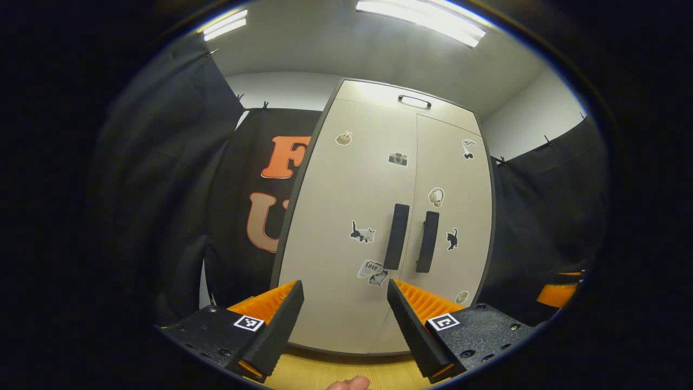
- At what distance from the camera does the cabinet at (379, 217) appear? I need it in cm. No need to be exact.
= 36
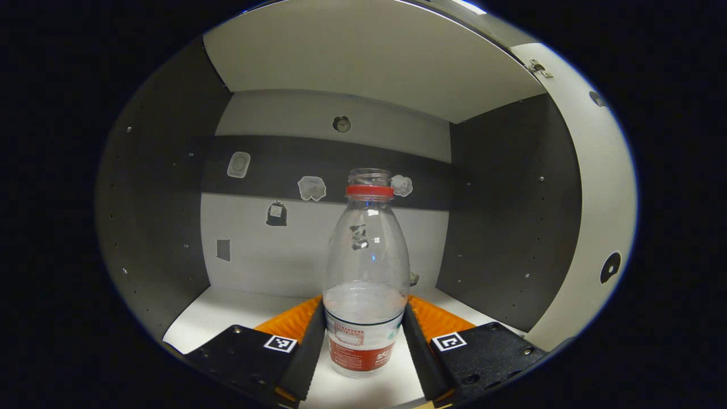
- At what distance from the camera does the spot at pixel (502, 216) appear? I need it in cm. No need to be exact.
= 22
